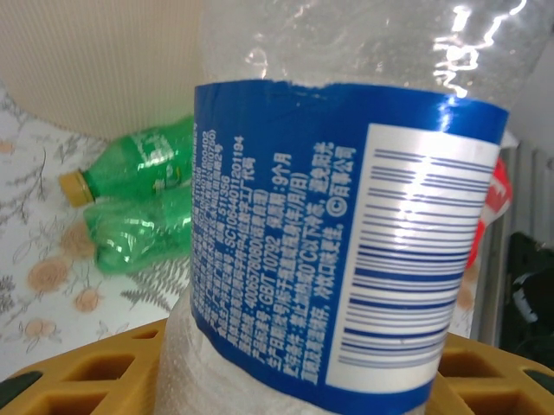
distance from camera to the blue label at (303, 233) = 1.9 inches.
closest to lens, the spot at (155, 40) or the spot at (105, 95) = The spot at (155, 40).
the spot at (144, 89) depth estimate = 11.9 inches.
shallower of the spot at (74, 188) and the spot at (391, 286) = The spot at (391, 286).
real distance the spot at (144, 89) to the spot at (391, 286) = 12.3 inches.
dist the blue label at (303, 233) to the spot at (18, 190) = 13.9 inches.
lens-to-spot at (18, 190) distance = 12.2 inches.
